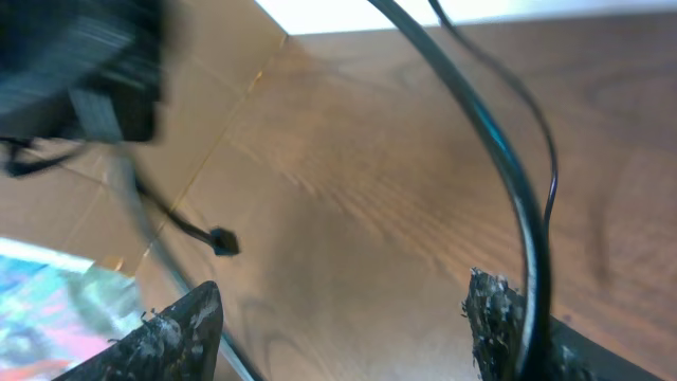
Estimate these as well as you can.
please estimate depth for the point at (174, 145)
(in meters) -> 0.921 meters
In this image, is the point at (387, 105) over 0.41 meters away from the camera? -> yep
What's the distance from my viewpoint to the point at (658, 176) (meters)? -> 0.291 meters
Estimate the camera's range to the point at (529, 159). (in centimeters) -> 36.9 centimeters
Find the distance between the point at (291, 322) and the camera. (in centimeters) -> 49.0 centimeters
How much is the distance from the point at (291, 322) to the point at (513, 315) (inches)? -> 18.0 inches
